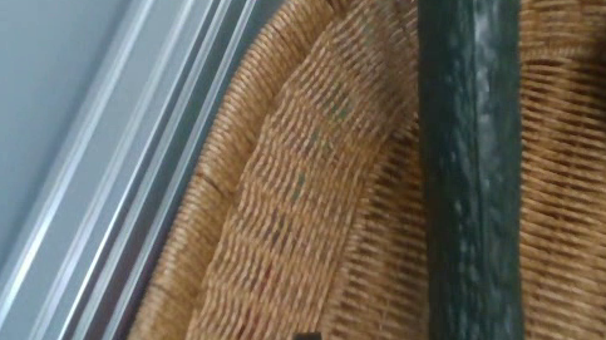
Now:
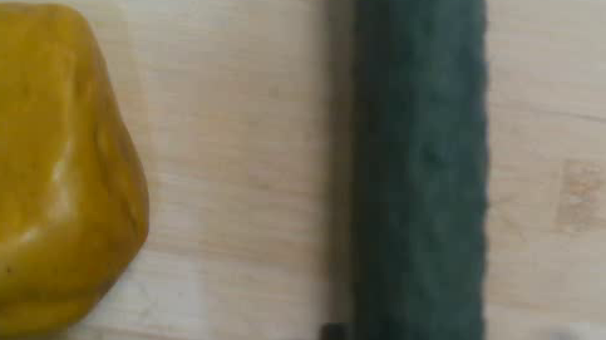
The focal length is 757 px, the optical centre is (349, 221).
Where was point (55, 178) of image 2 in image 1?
out of view
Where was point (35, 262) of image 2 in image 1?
out of view
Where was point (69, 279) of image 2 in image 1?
out of view
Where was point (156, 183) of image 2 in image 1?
out of view
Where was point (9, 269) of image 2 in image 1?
out of view
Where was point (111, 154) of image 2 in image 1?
out of view
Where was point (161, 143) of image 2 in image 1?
out of view
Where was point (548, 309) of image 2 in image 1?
out of view
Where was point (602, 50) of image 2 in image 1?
out of view
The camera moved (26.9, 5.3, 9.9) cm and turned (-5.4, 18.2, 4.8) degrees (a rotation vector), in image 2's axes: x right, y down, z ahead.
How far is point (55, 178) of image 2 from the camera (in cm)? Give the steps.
Match in image 1: out of view, so can't triangulate
Depth by eye ≈ 18.0 cm
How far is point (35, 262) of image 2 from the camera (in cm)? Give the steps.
Match in image 1: out of view, so can't triangulate
Depth by eye ≈ 17.7 cm
